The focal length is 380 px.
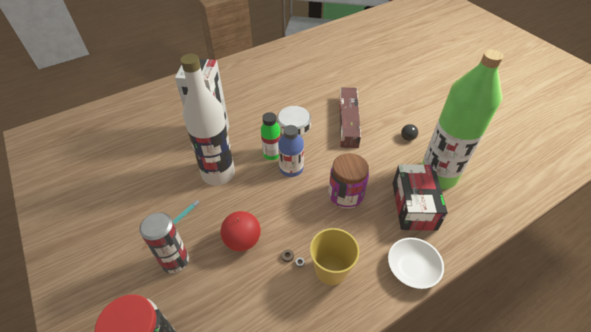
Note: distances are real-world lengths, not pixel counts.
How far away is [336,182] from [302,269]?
17.8 cm

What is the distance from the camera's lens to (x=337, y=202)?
2.569 feet

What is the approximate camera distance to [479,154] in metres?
0.892

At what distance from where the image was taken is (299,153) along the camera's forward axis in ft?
2.623

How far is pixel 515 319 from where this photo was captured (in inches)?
57.24

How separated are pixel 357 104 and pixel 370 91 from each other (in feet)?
0.388

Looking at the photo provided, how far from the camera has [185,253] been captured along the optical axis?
0.690 m

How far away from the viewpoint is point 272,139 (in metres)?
0.831

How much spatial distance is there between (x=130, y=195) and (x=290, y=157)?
1.176 ft

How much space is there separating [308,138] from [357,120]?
0.415 feet

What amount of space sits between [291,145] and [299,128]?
5.37 inches

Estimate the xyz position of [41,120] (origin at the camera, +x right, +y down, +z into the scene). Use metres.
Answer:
(-0.658, -0.117, 0.971)

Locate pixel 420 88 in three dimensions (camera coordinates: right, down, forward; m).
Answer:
(0.351, -0.218, 1.053)

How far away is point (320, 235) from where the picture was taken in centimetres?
66.6

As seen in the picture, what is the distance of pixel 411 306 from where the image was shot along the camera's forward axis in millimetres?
660

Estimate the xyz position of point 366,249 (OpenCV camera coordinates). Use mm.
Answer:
(138, 164, 731)

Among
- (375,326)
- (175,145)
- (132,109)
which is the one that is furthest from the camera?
(132,109)

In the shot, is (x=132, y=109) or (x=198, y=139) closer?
(x=198, y=139)

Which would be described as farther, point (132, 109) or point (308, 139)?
point (132, 109)

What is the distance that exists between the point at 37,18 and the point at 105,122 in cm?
191.8

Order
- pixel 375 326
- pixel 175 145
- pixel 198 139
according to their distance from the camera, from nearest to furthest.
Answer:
1. pixel 375 326
2. pixel 198 139
3. pixel 175 145

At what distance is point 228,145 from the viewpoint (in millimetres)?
782

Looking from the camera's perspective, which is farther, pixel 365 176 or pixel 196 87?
pixel 365 176
